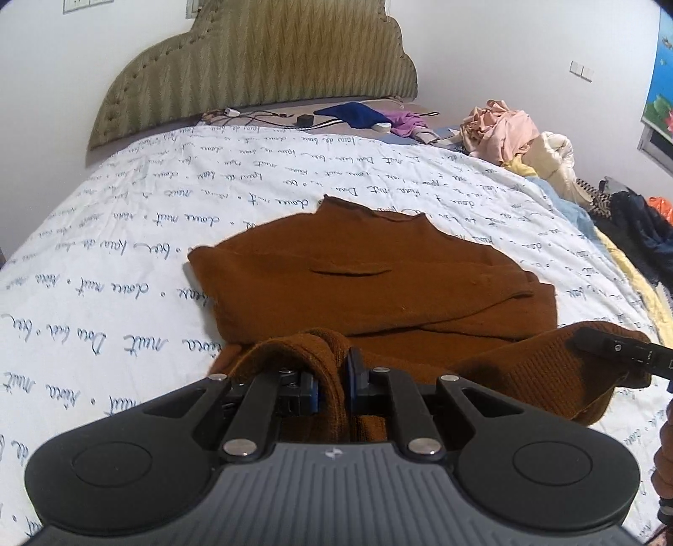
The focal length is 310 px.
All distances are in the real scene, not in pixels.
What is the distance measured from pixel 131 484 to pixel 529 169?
1.06m

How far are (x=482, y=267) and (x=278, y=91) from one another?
1194mm

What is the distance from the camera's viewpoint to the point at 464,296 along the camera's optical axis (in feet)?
1.19

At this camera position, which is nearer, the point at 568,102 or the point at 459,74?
the point at 568,102

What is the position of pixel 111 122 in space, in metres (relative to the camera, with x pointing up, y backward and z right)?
(0.497, -0.720, -0.695)

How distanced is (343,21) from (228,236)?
1.45 meters

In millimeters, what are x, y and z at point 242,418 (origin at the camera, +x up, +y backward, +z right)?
(-35, -72, -23)

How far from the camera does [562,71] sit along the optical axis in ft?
4.36

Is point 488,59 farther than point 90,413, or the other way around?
point 488,59

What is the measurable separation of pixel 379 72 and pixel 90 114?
1.59m

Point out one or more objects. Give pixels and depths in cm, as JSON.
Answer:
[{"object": "green padded headboard", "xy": [261, 67], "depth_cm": 103.9}, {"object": "blue cloth", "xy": [353, 114], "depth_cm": 108.3}, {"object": "white quilt", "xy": [126, 252], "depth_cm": 32.8}, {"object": "brown knitted sweater", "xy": [379, 290], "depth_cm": 34.6}]

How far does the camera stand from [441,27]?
5.554 ft

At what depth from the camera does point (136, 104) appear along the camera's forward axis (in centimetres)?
75.5

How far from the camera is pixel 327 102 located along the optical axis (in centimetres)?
142.7

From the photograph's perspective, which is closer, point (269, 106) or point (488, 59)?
point (269, 106)

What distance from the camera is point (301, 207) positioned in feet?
1.56

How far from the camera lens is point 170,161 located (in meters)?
0.51

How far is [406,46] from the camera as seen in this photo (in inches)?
67.24
